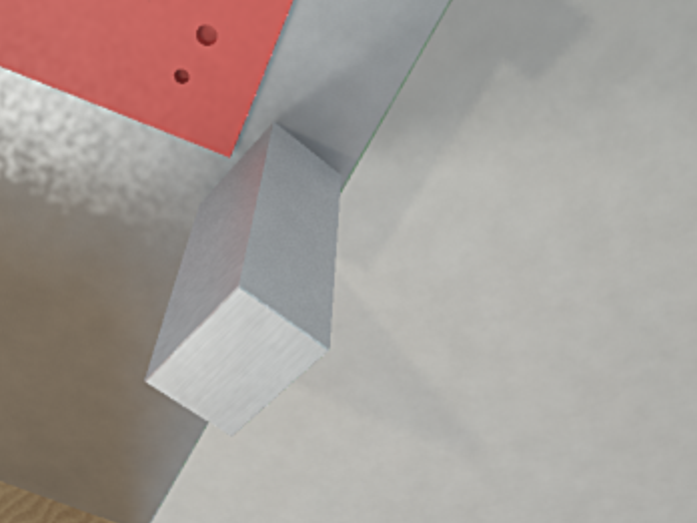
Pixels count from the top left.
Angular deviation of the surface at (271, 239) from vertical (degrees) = 0
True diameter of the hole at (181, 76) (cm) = 1.0
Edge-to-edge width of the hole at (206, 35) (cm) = 1.3
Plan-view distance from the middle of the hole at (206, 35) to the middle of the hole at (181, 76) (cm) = 3.0
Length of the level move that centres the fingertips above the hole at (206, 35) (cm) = 9.4
